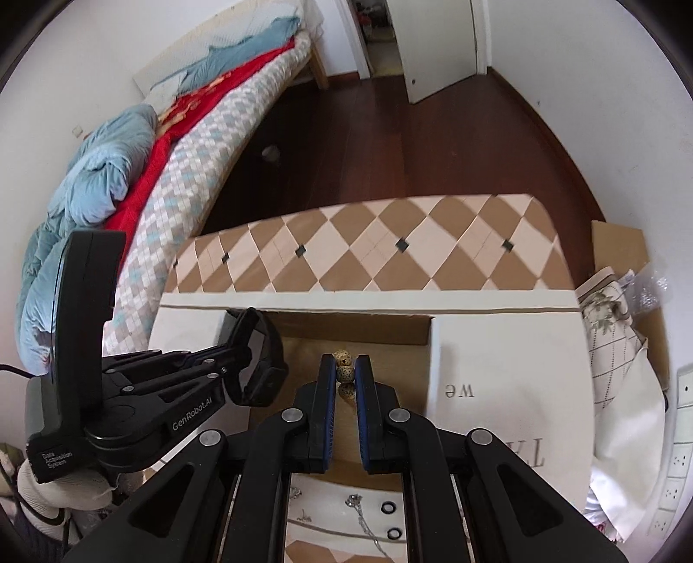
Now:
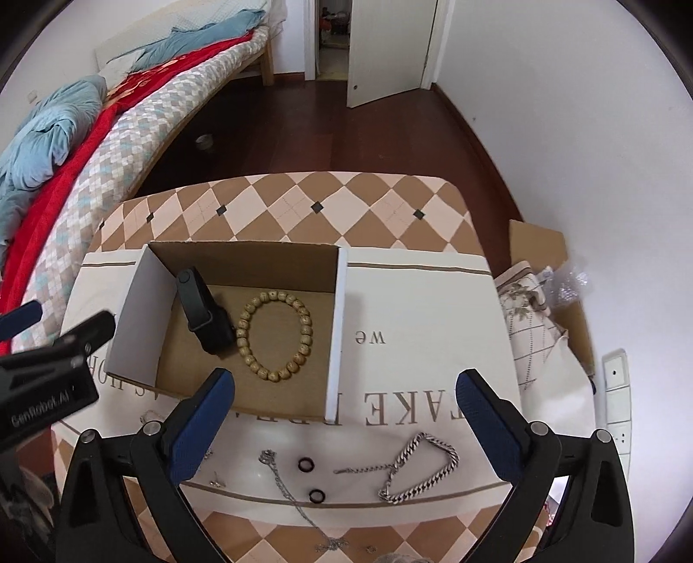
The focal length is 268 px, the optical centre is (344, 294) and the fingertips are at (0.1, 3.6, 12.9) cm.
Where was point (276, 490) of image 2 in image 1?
[358, 526]
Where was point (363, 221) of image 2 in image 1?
[451, 259]
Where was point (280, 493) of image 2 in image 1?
[361, 529]
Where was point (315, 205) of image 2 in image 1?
[400, 242]
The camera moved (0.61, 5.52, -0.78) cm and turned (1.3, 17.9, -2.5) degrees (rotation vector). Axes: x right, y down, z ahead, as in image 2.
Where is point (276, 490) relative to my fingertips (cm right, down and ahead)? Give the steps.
Same point in image 1: (358, 526)
Lens distortion: too large to triangulate
Depth ~ 17.3 cm
Right of the camera ~ -5.6 cm
Down from the camera ~ 16.2 cm
From the fingertips = (right, down, depth) - fingertips = (-5.6, 16.2, 17.3) - (0.1, 3.6, 12.9) = (-5.7, 12.6, 4.4) cm
Between the fingers? no
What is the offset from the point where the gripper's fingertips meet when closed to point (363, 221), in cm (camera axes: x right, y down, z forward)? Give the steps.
Same point in image 1: (451, 259)
Lens distortion: small
Without the rotation = (451, 259) rotated by (-1.3, -17.9, 2.5) degrees = (363, 270)
Parallax in y = 270 - 221 = 49 px
Pixels from centre = 270 - 294 = -24 px
Depth = (focal length * move down - pixels from centre * move ahead) / parallax = (268 * 5.52 - (-24) * (-0.78)) / 49 = (1479.36 - 18.72) / 49 = 1460.64 / 49 = 29.8 cm
Right of the camera ~ 2.1 cm
Down from the camera ~ -8.3 cm
From the fingertips = (right, down, depth) - fingertips = (2.1, -8.3, 29.8) - (0.1, 3.6, 12.9) = (2.0, -11.9, 16.9) cm
Between the fingers? no
